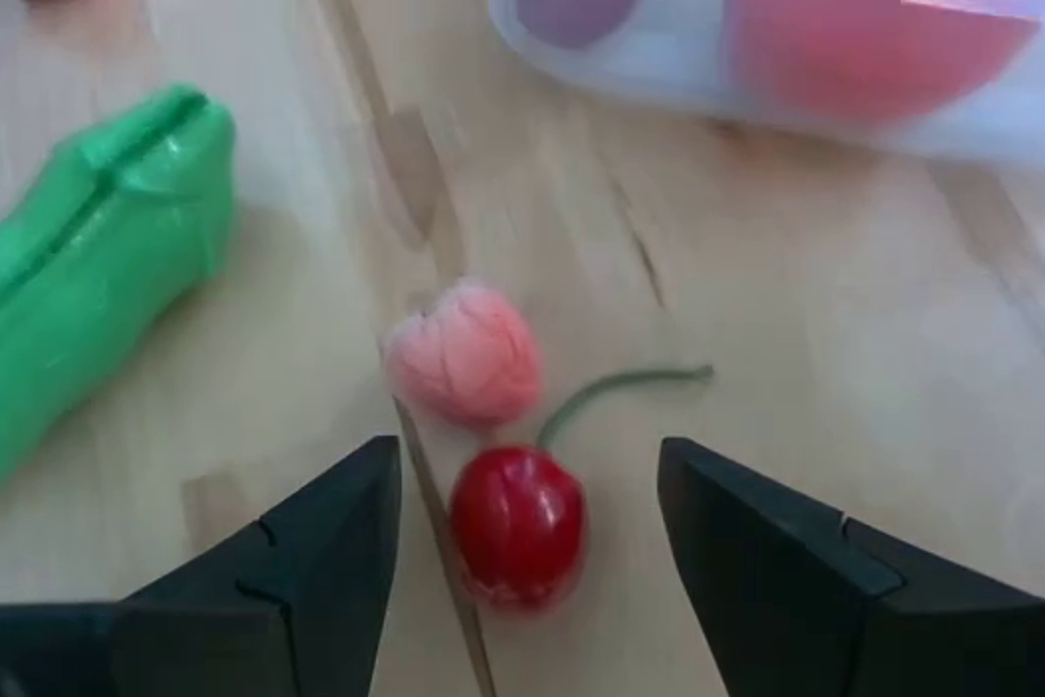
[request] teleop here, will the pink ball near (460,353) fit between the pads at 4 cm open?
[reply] Yes
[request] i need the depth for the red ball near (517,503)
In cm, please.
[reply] 10.1 cm
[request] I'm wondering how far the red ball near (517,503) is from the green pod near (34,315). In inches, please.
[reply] 3.3 in
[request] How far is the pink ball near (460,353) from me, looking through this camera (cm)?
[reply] 10.7 cm
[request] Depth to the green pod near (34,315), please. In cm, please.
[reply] 10.5 cm
